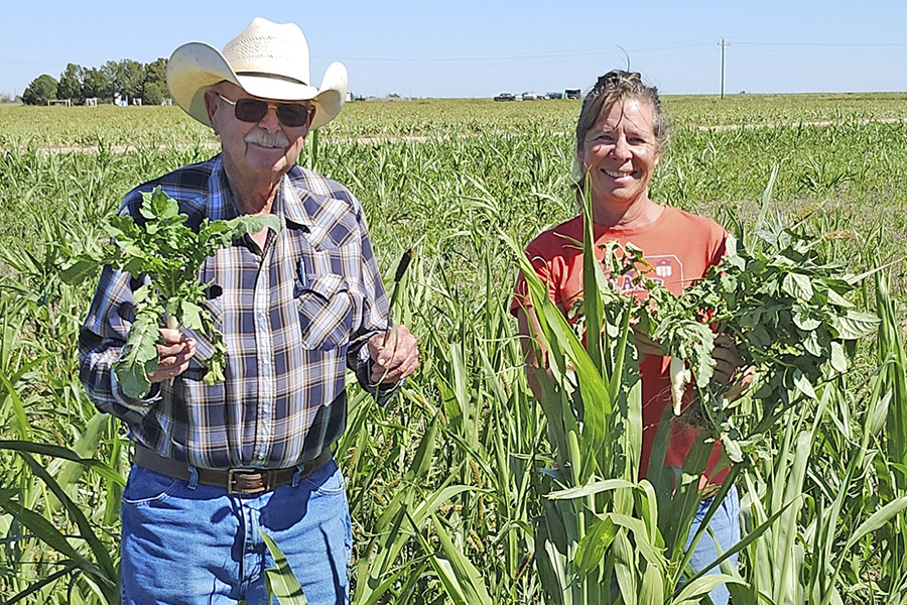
**What is the distance between the camera and the green leafy plant at (165, 279)?
Options: 2.29 m | 1.23 m**
2.29 m

**Depth reading at the straw cowboy hat?
Options: 5.98 m | 1.83 m | 2.72 m | 4.03 m**
2.72 m

**What's the depth of the orange t-shirt in this frame?
Options: 5.32 m | 2.80 m**
2.80 m

**Say the depth of the man's sunglasses at (261, 111).
Options: 2.67 m | 17.34 m | 4.98 m | 9.29 m**
2.67 m

